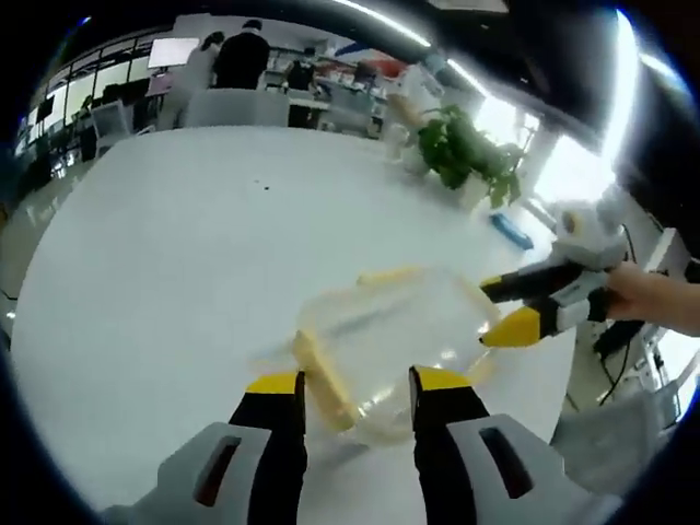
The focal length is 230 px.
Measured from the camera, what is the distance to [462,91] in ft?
12.457

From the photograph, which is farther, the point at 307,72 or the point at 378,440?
the point at 307,72

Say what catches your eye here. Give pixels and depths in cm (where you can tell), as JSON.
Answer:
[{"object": "clear plastic container", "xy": [389, 340]}, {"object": "white table", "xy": [164, 252], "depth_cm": 20.6}, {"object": "potted plant", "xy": [469, 152], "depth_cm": 53.9}]

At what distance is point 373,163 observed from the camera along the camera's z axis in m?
0.718

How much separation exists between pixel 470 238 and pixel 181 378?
1.880 feet

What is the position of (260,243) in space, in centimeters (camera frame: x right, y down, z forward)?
(-12.0, -2.5, 27.3)

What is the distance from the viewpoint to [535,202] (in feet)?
10.553

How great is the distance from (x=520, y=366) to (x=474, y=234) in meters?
0.364

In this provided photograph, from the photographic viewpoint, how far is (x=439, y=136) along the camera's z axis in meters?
0.579

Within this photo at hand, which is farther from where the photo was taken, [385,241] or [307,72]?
[307,72]

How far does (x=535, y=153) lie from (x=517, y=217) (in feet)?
12.184

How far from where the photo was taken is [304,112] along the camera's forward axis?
2.850 m

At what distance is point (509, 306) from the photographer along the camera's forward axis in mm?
344

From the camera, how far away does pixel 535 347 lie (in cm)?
28.5

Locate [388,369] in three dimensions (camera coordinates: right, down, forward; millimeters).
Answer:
(30, 99, 199)

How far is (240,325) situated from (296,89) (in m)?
4.258

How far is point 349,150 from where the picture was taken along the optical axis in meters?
0.774

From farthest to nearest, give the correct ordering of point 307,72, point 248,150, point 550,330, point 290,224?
1. point 307,72
2. point 248,150
3. point 290,224
4. point 550,330
